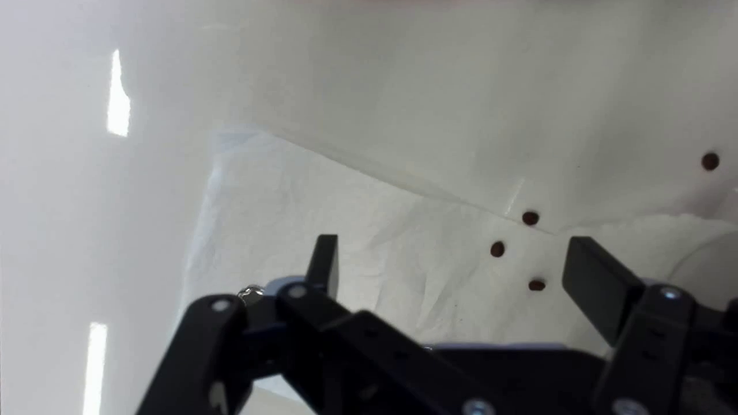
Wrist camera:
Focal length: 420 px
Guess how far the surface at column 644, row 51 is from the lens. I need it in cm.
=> About 22 cm.
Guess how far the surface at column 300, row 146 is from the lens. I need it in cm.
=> About 24 cm.
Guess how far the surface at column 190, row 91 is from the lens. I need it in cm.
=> About 23 cm.
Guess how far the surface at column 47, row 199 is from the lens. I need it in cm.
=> About 26 cm.
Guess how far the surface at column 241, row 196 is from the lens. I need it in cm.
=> About 25 cm.
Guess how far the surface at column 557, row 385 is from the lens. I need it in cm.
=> About 8 cm.
